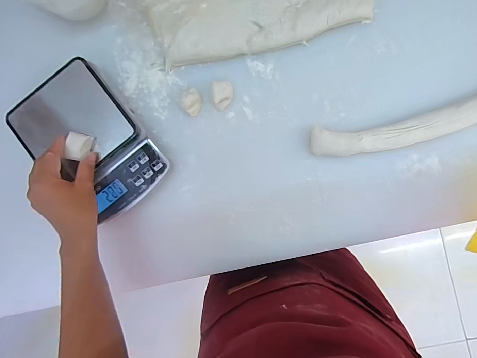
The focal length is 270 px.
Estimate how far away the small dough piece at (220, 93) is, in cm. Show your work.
Opposite edges: (222, 80), (222, 110)
Actual size ≈ 4.6 cm
Apparent size = 110 - 80 = 30 px
Distance = focal length × actual size / apparent size = 270 × 4.6 / 30 = 41.4 cm
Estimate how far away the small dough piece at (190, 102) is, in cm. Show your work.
Opposite edges: (191, 88), (191, 116)
Actual size ≈ 4.5 cm
Apparent size = 116 - 88 = 28 px
Distance = focal length × actual size / apparent size = 270 × 4.5 / 28 = 43.4 cm
